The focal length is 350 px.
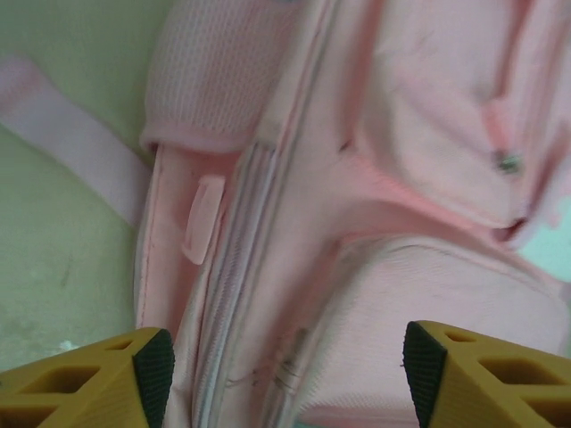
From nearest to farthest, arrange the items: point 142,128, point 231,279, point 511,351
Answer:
point 511,351
point 231,279
point 142,128

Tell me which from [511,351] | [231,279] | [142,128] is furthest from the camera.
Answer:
[142,128]

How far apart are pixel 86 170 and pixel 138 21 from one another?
0.247ft

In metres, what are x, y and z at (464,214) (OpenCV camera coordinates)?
(0.087, 0.000, 0.167)

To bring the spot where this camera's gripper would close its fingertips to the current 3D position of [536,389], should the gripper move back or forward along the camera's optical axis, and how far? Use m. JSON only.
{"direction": "back", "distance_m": 0.035}

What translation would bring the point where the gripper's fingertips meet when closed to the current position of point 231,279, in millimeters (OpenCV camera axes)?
(-22, -9, 44)

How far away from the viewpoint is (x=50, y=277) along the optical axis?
153 mm

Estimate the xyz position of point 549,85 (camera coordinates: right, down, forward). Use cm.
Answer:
(14.3, -6.9, 18.6)

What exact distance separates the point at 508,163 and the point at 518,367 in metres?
0.135

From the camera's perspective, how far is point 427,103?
5.81 inches

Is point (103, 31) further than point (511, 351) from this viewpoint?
Yes

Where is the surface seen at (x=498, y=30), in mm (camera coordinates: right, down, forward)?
(108, -92, 173)

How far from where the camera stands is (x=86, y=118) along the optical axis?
157 millimetres

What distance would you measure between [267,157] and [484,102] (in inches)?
4.50

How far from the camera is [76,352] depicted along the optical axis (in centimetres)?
7.6

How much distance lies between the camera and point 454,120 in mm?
156

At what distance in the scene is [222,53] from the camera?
144mm

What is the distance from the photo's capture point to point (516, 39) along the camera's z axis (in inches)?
7.04

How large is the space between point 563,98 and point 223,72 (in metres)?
0.182

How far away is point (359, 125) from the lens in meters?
0.147

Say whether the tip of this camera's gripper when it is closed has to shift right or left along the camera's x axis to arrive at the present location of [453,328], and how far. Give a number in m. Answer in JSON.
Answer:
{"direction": "right", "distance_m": 0.039}

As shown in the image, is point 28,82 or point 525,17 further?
point 525,17

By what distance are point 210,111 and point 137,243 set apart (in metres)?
0.068

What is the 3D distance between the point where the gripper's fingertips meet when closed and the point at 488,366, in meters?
0.046

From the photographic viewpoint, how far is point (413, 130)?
14.3 centimetres

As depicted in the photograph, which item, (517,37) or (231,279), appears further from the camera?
(517,37)

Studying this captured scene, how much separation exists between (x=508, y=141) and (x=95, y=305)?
0.710ft
